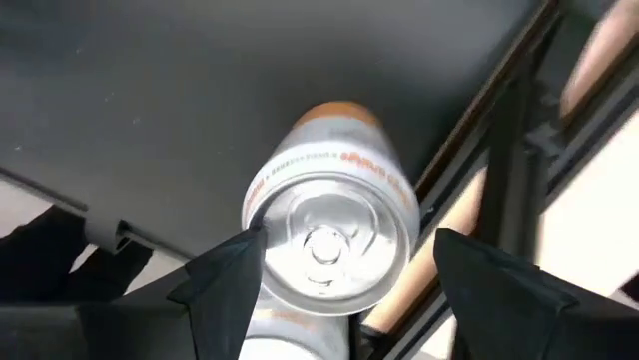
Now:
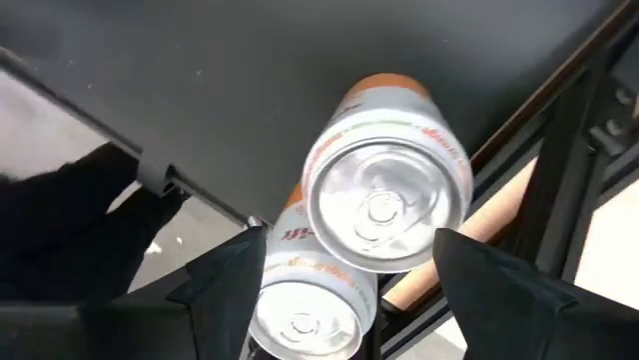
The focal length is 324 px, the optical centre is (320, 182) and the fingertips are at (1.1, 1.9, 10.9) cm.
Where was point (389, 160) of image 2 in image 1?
[324, 195]
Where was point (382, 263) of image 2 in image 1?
[343, 303]
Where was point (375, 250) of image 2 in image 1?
[331, 292]
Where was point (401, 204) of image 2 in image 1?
[344, 240]
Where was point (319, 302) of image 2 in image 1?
[286, 356]
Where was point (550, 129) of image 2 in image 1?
[492, 137]
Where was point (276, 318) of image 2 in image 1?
out of view
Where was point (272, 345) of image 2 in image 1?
out of view
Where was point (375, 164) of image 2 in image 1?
[310, 201]
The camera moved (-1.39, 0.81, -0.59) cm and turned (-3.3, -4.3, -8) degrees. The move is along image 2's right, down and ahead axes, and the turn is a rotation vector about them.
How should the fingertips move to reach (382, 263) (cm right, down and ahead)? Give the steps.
Same point in image 1: (343, 303)
Lens distortion: small
Without the rotation = (343, 303) rotated by (3.3, 4.3, 8) degrees = (351, 287)
Shift in x = 351 - 382 = -31 px
Pixels from centre = 351 - 320 = 31 px
Depth = (focal length * move right - pixels from centre * move ahead) / shift = (324 * (-1.39) - 31 * (-0.59)) / (-31) = (-450.36 - (-18.29)) / (-31) = -432.07 / (-31) = 13.9 cm
Right of the camera = (x - centre x) * depth / focal length = (382 - 320) * 13.9 / 324 = 2.7 cm
Down from the camera = (y - centre y) * depth / focal length = (263 - 182) * 13.9 / 324 = 3.5 cm
From the fingertips = (right, down, depth) - fingertips = (2.7, 3.5, 13.9) - (1.1, 1.9, 10.9) = (1.6, 1.6, 3.0) cm
Between the fingers? no
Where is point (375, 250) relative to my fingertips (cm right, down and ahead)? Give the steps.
Same point in image 1: (331, 292)
Lens distortion: small
Without the rotation = (331, 292) rotated by (3.3, 4.3, 8) degrees = (341, 274)
Shift in x = 341 - 375 = -34 px
Pixels from centre = 341 - 320 = 21 px
Depth = (focal length * move right - pixels from centre * move ahead) / shift = (324 * (-1.39) - 21 * (-0.59)) / (-34) = (-450.36 - (-12.39)) / (-34) = -437.97 / (-34) = 12.9 cm
Right of the camera = (x - centre x) * depth / focal length = (375 - 320) * 12.9 / 324 = 2.2 cm
Down from the camera = (y - centre y) * depth / focal length = (250 - 182) * 12.9 / 324 = 2.7 cm
From the fingertips = (right, down, depth) - fingertips = (2.2, 2.7, 12.9) - (1.1, 1.9, 10.9) = (1.1, 0.8, 2.0) cm
Between the fingers? no
